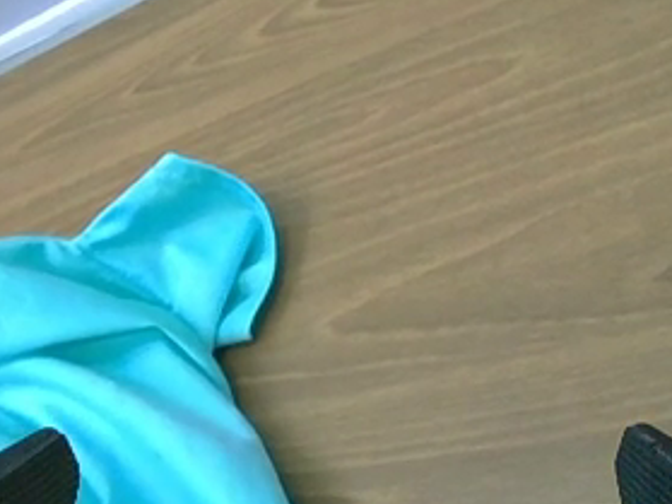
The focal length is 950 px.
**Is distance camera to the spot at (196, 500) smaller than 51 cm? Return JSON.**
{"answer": true}

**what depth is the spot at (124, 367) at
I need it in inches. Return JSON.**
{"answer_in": 14.9}

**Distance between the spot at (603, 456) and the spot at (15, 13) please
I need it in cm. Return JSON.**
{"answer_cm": 50.8}

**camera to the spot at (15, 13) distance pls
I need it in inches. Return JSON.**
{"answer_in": 25.2}

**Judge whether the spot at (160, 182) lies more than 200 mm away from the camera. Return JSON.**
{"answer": true}

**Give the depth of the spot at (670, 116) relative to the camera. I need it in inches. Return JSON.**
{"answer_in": 12.8}

